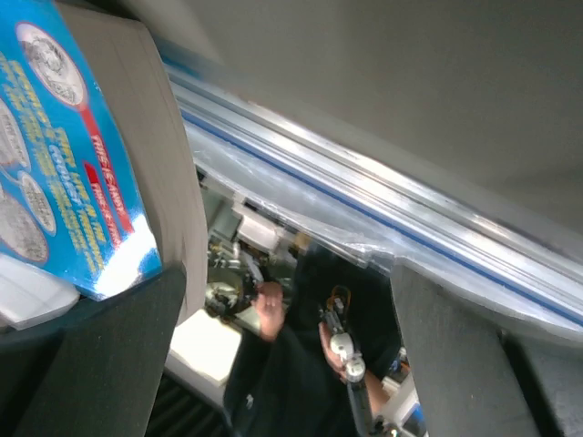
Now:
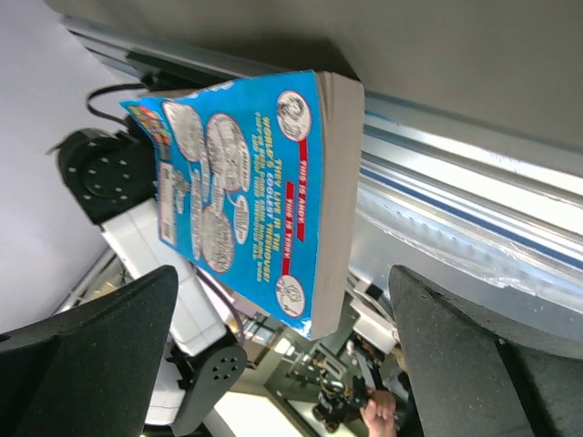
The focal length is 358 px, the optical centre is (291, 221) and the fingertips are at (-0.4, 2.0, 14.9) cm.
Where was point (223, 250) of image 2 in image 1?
[30, 237]
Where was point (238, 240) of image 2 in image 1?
[45, 227]
